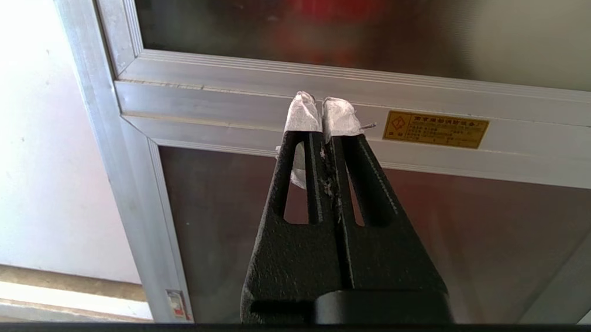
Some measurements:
**Question:** If you measured the yellow label @ (436, 129) with a tape, what would you get along its longest side (cm)? Number only.
**Answer:** 9.2

**Question:** Depth reading at the yellow label @ (436, 129) (cm)? Number only.
**Answer:** 35.3

